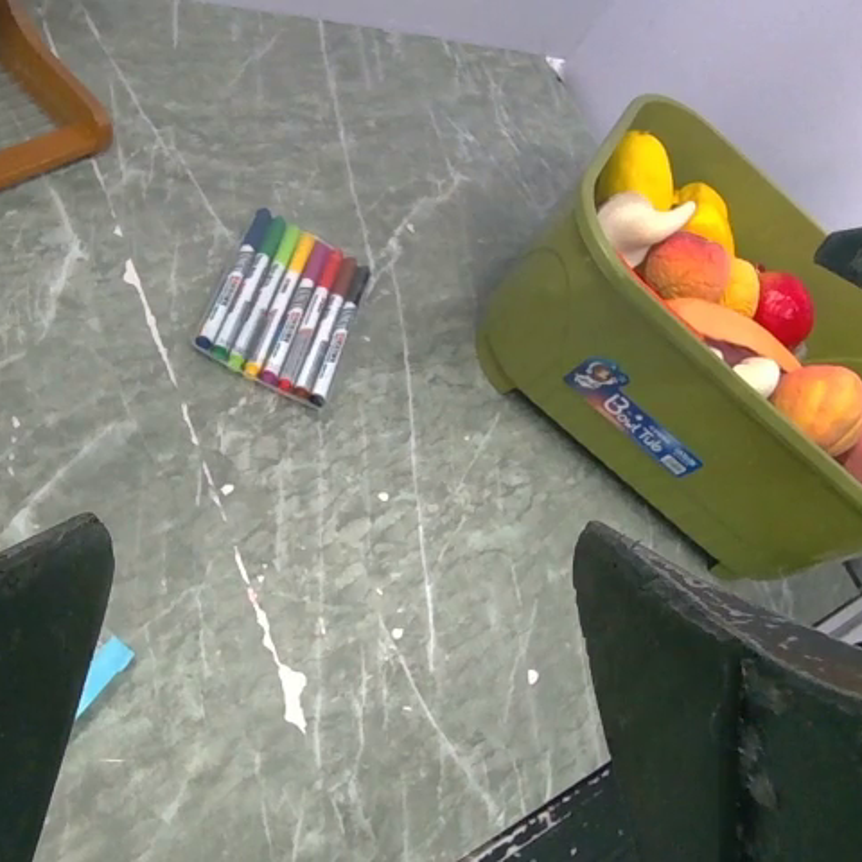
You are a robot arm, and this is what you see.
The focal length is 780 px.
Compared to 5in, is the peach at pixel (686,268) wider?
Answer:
no
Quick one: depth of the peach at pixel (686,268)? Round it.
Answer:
Roughly 60cm.
